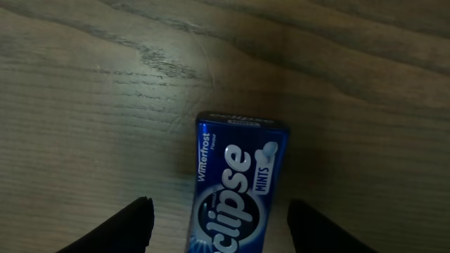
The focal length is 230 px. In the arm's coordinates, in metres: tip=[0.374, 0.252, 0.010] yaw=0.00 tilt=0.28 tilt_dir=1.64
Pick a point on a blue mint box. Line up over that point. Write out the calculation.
Blue mint box: at (235, 190)
Going straight down, the gripper lands at: (224, 199)
Offset right in the picture ≈ 0.005 m
Offset up in the picture ≈ 0.006 m
Picture right, in the arm's axes = (cos(yaw), sin(yaw)) = (cos(0.00), sin(0.00)) = (1.000, 0.000)
Picture up, in the arm's axes = (-sin(yaw), cos(yaw)) = (0.000, 1.000)
Move = offset right × picture right + offset up × picture up = 0.005 × (1.000, 0.000) + 0.006 × (0.000, 1.000) = (0.005, 0.006) m
New position = tip + move = (0.374, 0.252) + (0.005, 0.006) = (0.379, 0.258) m
Length of the move = √(0.005² + 0.006²) = 0.008 m
Already lined up (within 0.02 m)? 0.008 < 0.02, so yes
